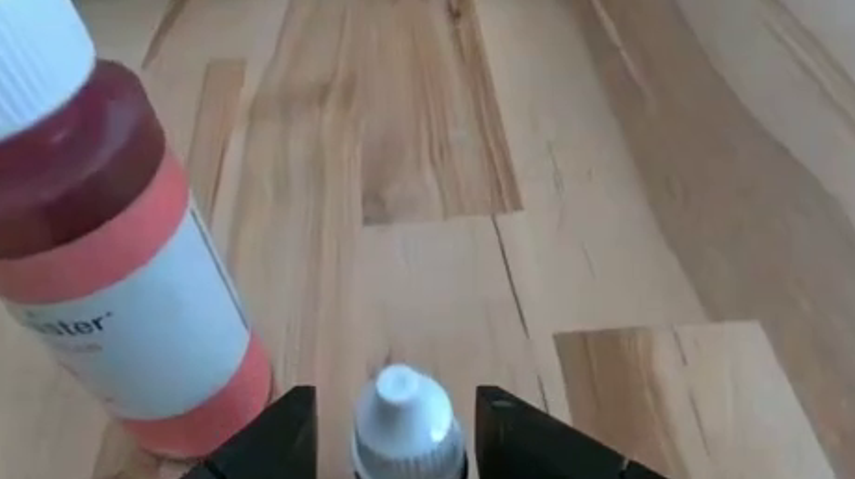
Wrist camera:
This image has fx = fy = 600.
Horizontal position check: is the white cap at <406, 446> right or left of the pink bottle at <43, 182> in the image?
Right
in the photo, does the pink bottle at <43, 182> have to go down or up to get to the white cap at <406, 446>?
Down
